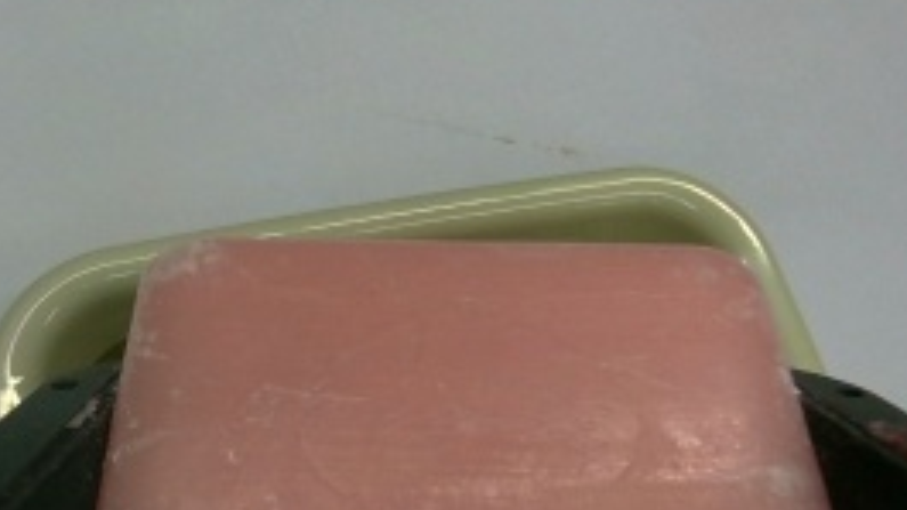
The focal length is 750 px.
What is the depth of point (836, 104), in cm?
17.3
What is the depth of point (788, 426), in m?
0.08
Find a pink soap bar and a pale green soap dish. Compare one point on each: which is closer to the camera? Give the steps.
Pink soap bar: pixel (463, 504), depth ≈ 7.2 cm
Pale green soap dish: pixel (628, 203), depth ≈ 12.1 cm
Compare the depths: 7.2 < 12.1
Answer: pink soap bar
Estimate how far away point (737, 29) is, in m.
0.18
